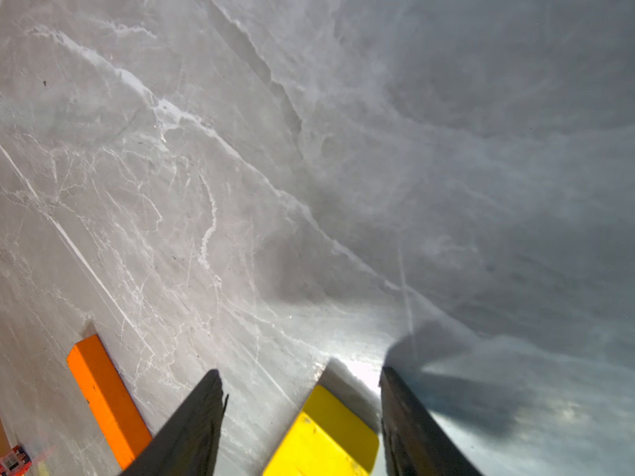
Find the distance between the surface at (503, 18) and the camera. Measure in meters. The surface at (503, 18) sits about 0.066 m away.
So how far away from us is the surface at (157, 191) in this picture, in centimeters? Depth: 13.1 cm.
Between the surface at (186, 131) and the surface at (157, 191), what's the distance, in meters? Roughly 0.036 m in a straight line.
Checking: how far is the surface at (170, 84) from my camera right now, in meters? The camera is 0.113 m from the surface at (170, 84).
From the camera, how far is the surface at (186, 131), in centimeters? Estimated at 11.5 cm.
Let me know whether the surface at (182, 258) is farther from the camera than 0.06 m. Yes.
